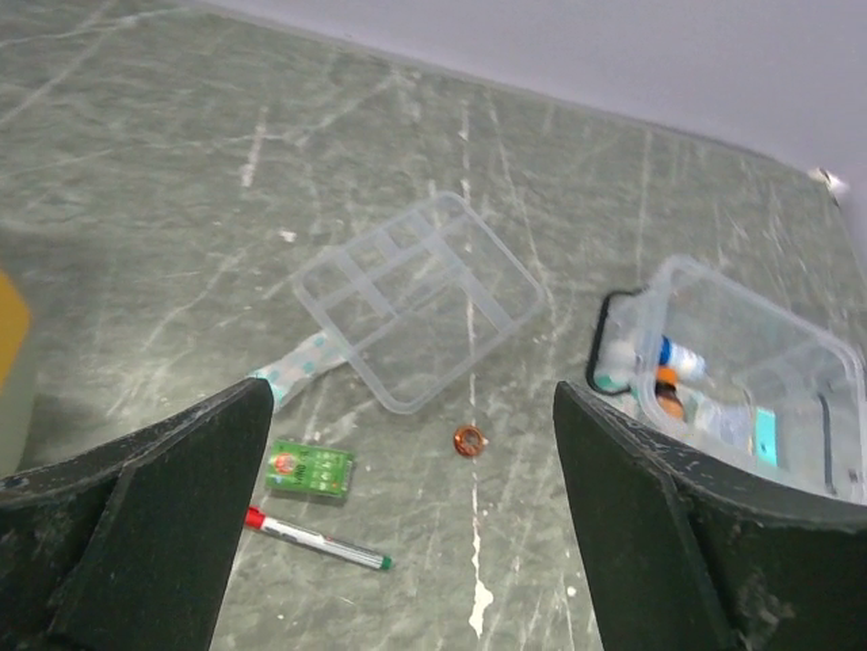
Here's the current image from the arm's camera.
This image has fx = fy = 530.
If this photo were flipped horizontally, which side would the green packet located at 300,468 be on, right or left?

right

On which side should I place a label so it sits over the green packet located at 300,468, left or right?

left

